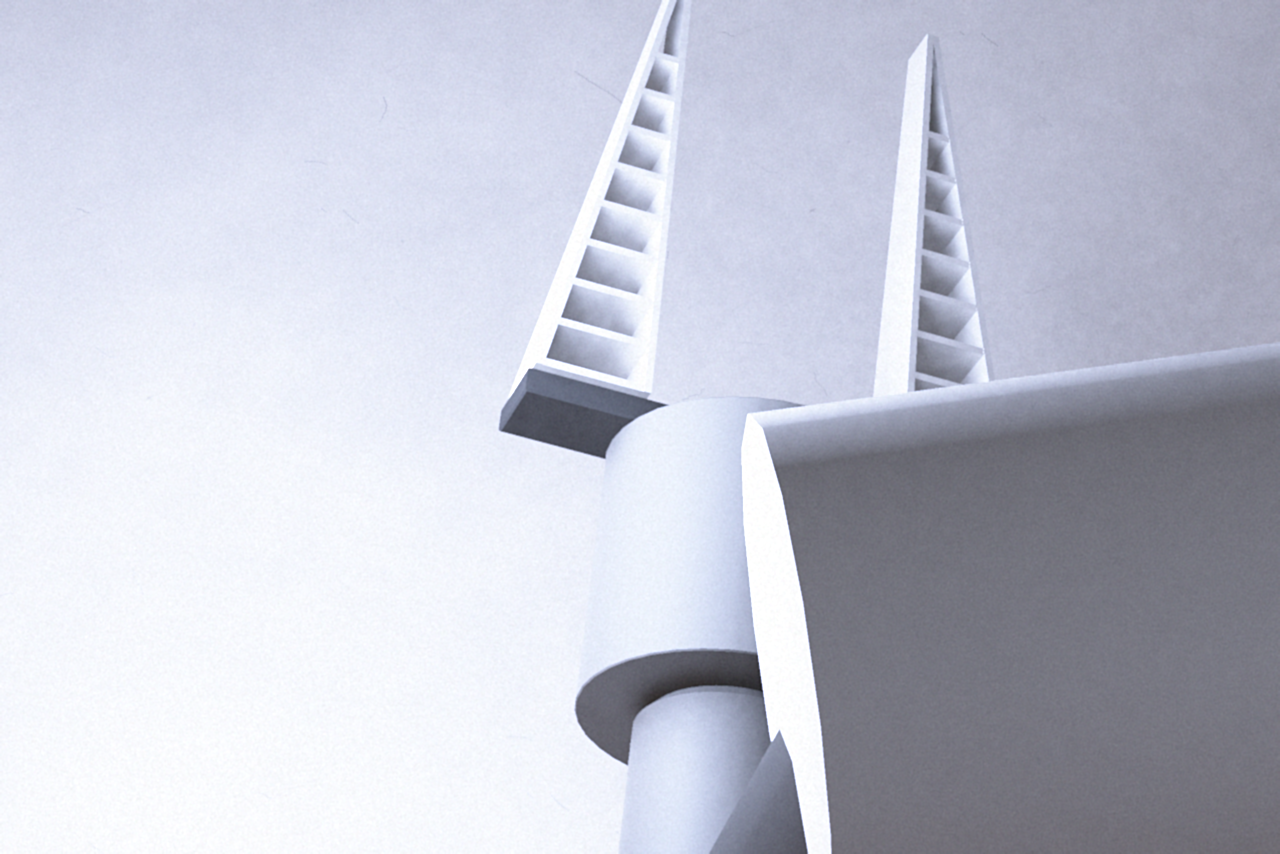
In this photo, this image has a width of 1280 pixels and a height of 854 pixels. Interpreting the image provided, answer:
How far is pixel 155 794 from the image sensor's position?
970 millimetres

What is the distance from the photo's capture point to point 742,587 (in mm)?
774

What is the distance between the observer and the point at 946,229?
0.868 m

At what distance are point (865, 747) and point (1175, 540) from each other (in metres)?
0.061

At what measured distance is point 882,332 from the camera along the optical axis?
86.6cm

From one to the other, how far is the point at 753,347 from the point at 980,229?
2.95 inches

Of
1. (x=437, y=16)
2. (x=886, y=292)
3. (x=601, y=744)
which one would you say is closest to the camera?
(x=601, y=744)

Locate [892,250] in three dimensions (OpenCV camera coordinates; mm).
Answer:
(58, -41, 875)

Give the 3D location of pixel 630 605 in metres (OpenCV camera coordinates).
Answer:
(-0.002, 0.037, 0.782)

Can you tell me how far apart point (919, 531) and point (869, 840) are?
5.1 cm

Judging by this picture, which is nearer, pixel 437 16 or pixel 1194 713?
pixel 1194 713

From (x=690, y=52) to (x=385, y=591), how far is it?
0.195 m

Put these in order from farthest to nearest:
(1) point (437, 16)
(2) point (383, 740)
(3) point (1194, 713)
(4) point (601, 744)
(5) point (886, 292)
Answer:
(1) point (437, 16)
(2) point (383, 740)
(5) point (886, 292)
(4) point (601, 744)
(3) point (1194, 713)

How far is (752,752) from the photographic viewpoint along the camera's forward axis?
0.770 metres

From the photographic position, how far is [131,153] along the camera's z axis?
107.5 centimetres

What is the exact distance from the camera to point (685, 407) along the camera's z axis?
80.1 cm

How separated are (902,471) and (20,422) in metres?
0.458

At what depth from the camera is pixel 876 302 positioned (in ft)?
3.433

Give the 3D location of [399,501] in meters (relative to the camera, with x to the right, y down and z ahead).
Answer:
(-0.064, 0.020, 1.015)

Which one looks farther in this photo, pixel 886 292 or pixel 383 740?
pixel 383 740

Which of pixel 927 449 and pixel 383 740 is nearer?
pixel 927 449

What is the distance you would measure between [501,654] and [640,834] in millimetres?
227

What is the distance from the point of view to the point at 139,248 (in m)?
1.058
